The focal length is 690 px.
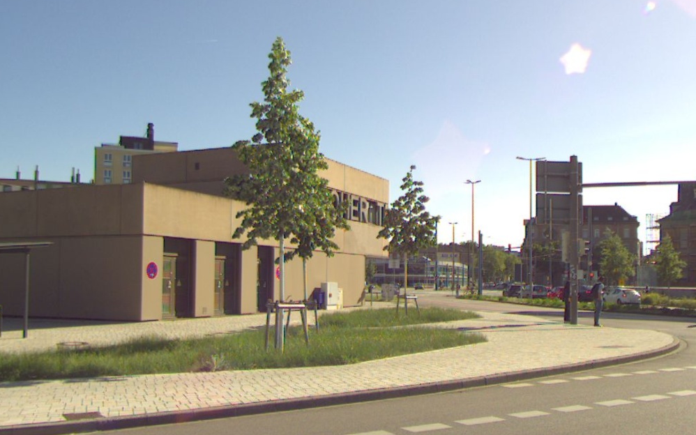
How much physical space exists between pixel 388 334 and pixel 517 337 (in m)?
3.31

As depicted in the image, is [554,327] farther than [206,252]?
No

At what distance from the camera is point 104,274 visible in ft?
78.3

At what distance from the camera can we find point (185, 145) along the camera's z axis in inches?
1341

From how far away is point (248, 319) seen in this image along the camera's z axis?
23613 millimetres

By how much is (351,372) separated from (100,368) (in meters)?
4.15

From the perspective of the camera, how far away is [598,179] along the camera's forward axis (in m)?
26.5

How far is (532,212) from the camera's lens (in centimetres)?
2636

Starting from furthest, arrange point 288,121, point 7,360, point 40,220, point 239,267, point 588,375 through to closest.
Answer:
point 239,267, point 40,220, point 288,121, point 7,360, point 588,375

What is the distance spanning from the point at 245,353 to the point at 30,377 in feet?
11.2

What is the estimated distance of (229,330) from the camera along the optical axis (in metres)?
19.2

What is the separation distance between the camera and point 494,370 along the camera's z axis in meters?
10.3

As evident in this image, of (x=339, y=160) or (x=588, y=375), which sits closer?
(x=588, y=375)

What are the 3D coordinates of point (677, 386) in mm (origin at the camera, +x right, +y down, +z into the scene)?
(4412, 2177, 9018)

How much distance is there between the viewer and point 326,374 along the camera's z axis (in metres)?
10.0

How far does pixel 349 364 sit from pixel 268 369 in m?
1.31

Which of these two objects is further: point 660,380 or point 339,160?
point 339,160

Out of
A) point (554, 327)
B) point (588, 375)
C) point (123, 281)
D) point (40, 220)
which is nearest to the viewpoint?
point (588, 375)

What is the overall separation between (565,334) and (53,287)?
58.6ft

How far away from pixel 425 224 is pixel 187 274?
9182 millimetres

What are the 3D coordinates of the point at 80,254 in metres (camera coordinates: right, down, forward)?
(-9.45, 1.29, 24.38)

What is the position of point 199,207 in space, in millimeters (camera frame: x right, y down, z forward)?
(-5655, -355, 26216)

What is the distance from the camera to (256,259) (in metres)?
30.6
